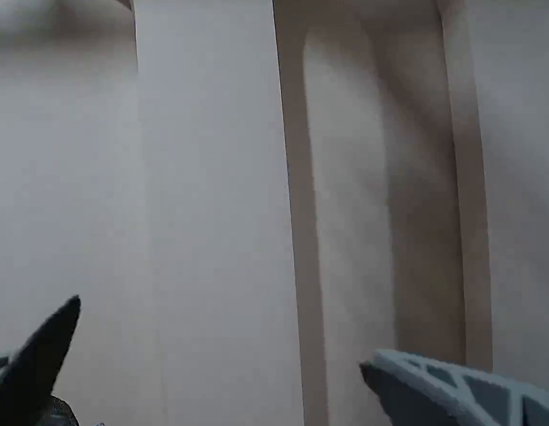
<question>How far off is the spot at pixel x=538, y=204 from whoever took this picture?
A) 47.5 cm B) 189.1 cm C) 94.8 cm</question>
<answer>B)</answer>
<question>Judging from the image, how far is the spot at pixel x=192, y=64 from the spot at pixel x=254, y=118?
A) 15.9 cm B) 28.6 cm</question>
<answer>B)</answer>
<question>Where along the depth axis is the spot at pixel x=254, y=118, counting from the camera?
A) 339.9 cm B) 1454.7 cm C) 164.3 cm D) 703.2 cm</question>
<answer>C)</answer>
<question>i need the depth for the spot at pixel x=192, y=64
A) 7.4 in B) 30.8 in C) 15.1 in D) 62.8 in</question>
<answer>D)</answer>
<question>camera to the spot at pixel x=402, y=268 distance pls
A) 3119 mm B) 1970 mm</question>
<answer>B)</answer>
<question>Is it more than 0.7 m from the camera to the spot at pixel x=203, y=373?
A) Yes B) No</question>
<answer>A)</answer>
